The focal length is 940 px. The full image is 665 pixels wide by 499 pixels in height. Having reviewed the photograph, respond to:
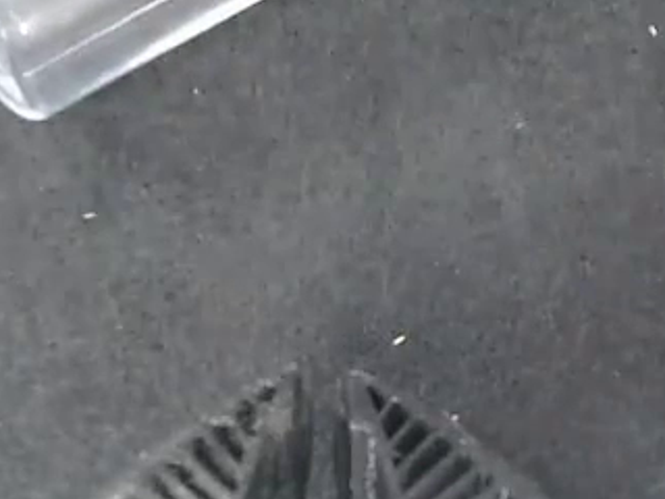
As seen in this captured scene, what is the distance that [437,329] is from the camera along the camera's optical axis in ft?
0.456

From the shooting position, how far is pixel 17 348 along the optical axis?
140mm

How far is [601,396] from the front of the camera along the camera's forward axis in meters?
0.138

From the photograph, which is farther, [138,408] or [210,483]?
[138,408]

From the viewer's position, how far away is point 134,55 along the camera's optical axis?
0.142 m

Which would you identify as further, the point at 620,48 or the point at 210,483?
the point at 620,48

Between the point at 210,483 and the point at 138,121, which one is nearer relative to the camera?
the point at 210,483

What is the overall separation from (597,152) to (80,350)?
8.2 cm

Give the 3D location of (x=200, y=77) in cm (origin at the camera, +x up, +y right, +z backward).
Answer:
(2.5, -2.0, -14.2)

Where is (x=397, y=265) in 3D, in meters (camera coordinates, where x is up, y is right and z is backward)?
(-0.002, 0.010, -0.140)

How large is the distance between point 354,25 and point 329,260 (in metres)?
0.035

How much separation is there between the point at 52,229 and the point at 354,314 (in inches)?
1.80

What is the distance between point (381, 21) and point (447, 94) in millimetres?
15

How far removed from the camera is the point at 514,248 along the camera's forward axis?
0.139 metres

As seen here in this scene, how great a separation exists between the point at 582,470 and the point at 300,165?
0.203 feet

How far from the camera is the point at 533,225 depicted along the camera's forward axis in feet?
0.458

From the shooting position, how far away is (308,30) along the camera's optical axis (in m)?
0.142

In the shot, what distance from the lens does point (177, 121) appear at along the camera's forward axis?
14.2cm

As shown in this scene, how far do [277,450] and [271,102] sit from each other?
0.054 metres

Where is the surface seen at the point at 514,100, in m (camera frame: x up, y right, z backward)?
(0.022, 0.027, -0.141)

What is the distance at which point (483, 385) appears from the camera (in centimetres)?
13.8
